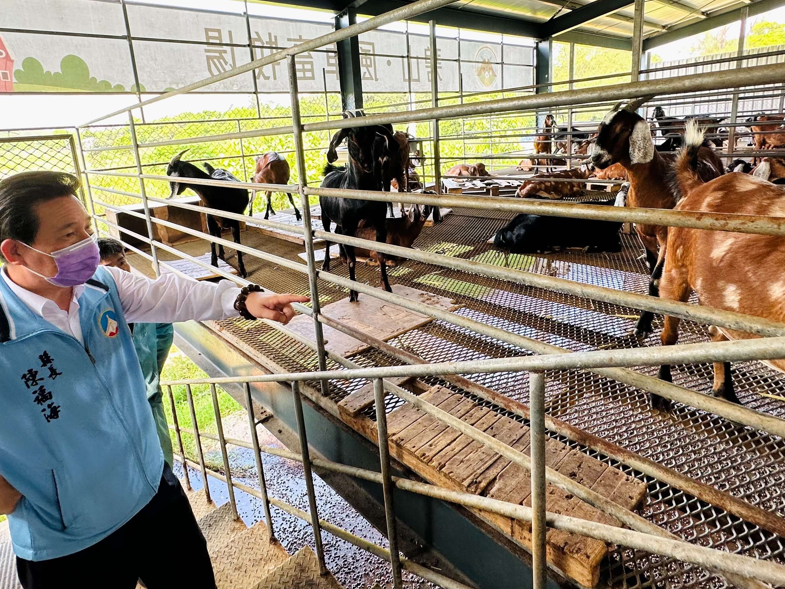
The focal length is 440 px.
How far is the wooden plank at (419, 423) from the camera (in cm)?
202.7
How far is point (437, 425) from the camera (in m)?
2.002
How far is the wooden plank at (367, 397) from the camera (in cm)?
231.8
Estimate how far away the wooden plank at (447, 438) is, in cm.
193.1
